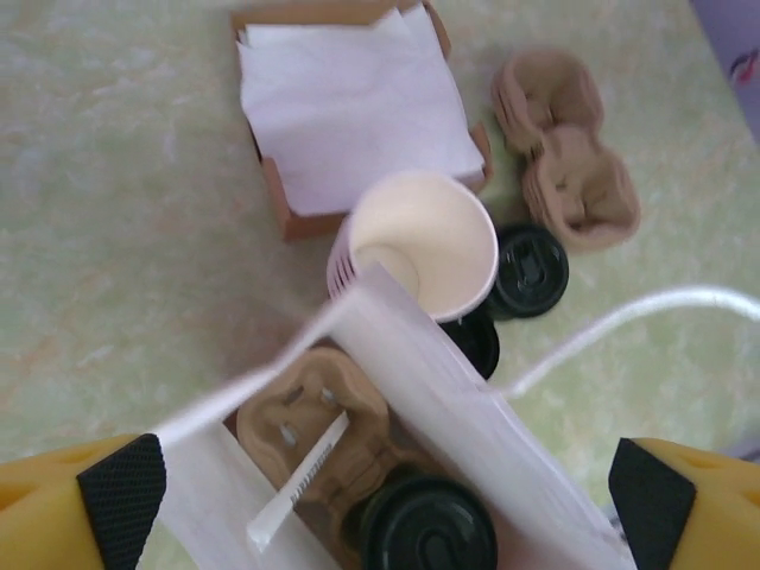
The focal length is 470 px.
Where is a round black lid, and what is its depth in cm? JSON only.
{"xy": [428, 529], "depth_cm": 28.9}
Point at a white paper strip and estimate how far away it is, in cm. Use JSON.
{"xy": [297, 481], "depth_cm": 25.9}
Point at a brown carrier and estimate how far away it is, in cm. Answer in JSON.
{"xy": [315, 410], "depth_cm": 39.8}
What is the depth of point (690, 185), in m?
0.57
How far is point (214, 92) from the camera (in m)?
0.46
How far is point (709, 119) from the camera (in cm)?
60.3
